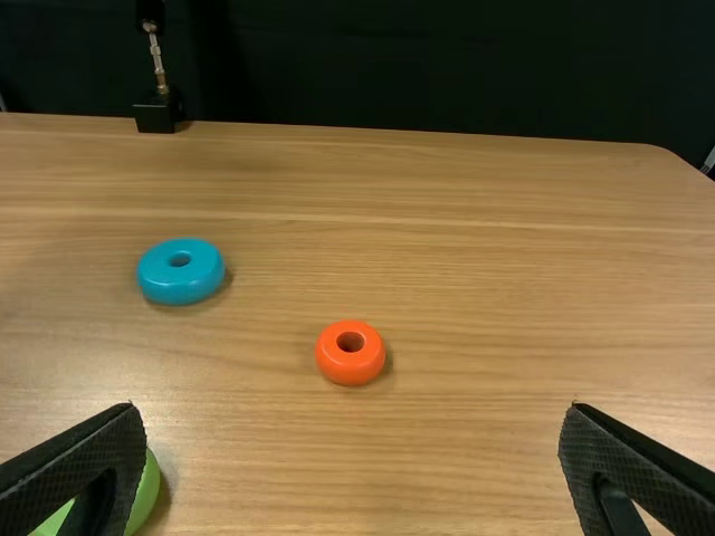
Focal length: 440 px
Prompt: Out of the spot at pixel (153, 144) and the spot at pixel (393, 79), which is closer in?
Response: The spot at pixel (153, 144).

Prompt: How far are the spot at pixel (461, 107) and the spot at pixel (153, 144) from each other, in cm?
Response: 46.0cm.

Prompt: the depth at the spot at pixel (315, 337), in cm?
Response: 29.6cm.

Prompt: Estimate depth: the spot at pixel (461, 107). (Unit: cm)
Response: 68.8cm.

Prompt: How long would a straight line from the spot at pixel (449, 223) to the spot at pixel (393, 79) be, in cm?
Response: 35.5cm.

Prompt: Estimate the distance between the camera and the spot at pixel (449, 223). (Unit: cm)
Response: 41.7cm.

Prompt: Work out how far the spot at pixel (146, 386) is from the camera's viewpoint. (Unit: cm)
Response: 25.8cm.

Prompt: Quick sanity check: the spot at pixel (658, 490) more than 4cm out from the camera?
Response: Yes.

